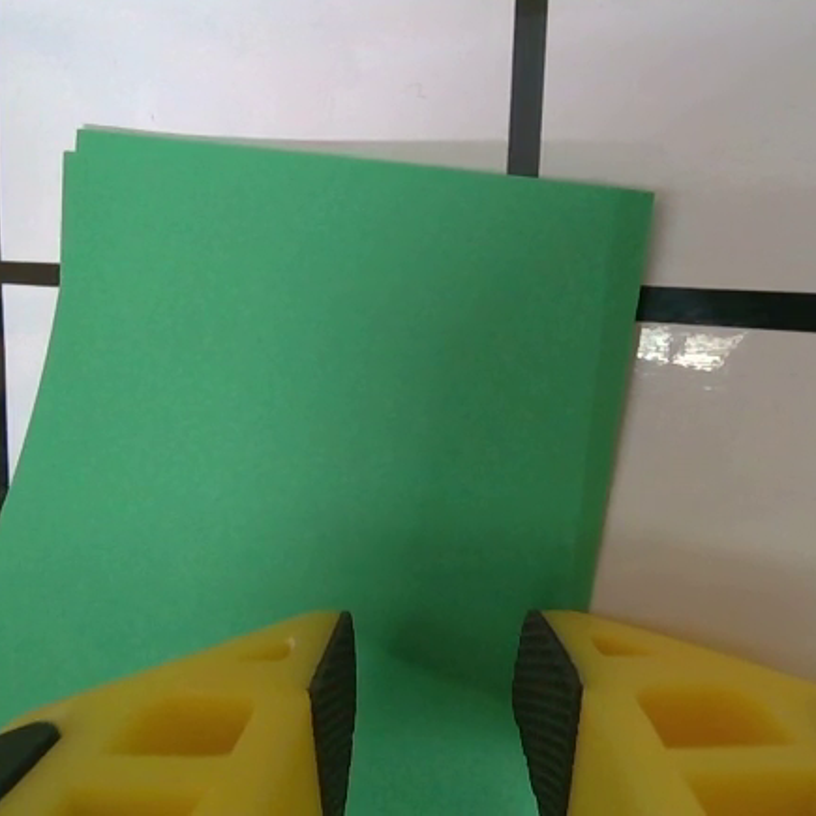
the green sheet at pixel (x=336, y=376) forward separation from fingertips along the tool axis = 0.8 in
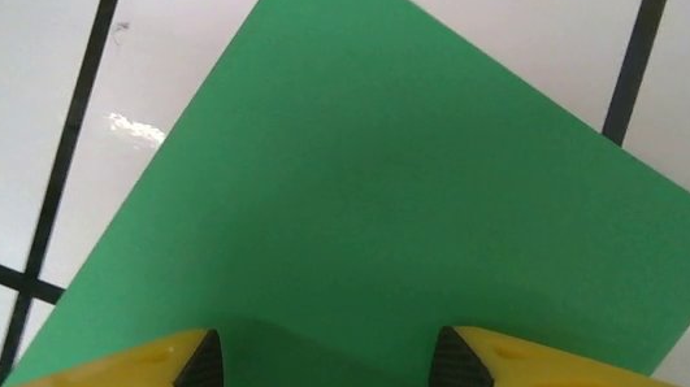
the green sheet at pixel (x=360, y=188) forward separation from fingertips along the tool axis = 0.6 in
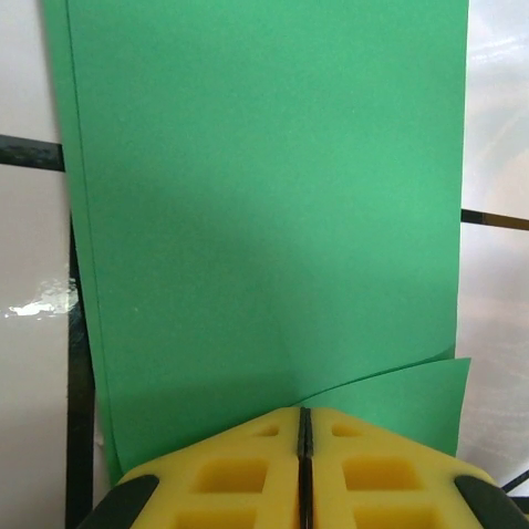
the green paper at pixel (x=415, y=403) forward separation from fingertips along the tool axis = 0.9 in
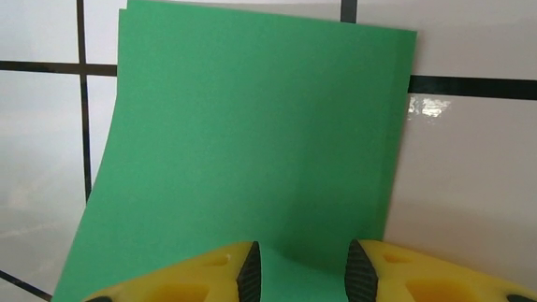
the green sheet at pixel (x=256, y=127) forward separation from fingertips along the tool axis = 0.8 in
